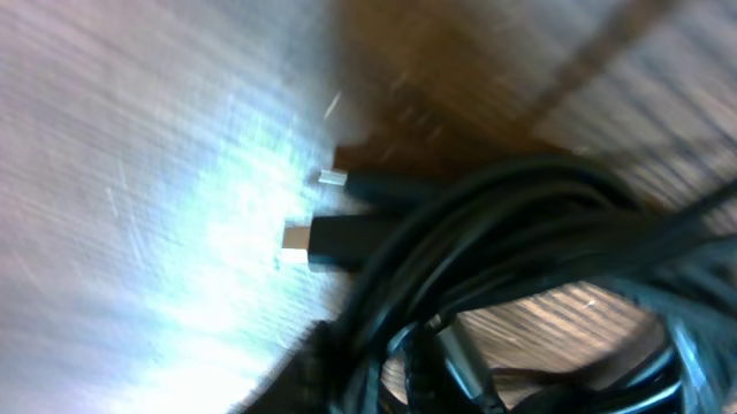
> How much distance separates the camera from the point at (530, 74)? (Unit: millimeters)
72
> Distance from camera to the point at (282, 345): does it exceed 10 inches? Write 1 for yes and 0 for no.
0
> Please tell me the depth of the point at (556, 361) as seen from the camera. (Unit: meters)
0.119
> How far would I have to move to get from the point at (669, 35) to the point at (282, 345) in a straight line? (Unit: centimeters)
12.5
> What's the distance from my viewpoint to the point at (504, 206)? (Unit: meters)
0.076
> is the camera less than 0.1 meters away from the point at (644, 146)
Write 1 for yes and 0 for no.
1
